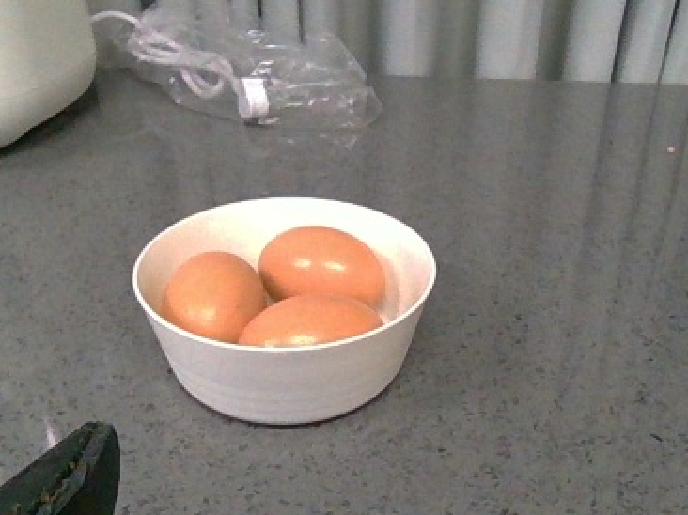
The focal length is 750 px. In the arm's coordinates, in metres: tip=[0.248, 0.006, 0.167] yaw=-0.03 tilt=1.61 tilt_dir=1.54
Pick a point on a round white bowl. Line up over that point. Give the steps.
Round white bowl: pixel (303, 384)
Going straight down, the gripper lands: below the image
Offset right in the image ≈ -0.026 m
Offset up in the image ≈ 0.137 m
Image right, in the arm's axes = (cos(yaw), sin(yaw)) = (cos(-0.03), sin(-0.03)) = (1.000, -0.030)
Image up, in the arm's axes = (-sin(yaw), cos(yaw)) = (0.030, 1.000)
Move = offset right × image right + offset up × image up = -0.026 × (1.000, -0.030) + 0.137 × (0.030, 1.000) = (-0.022, 0.138) m
Goal = tip + move = (0.248, 0.006) + (-0.022, 0.138) = (0.226, 0.144) m
Length of the move = √((-0.022)² + 0.138²) = 0.140 m
Lined up before moving (within 0.02 m)? 0.140 ≥ 0.02, so no
